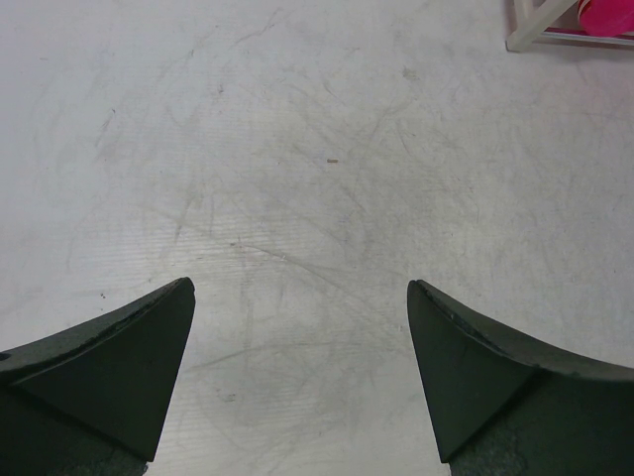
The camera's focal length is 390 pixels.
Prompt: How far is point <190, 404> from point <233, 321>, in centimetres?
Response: ~7.5 cm

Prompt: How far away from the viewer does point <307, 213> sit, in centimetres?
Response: ~36.2 cm

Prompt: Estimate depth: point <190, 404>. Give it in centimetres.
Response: ~32.1 cm

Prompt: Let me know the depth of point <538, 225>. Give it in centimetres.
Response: ~40.6 cm

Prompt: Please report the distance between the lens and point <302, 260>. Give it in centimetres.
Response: ~35.5 cm

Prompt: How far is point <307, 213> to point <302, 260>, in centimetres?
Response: ~4.4 cm

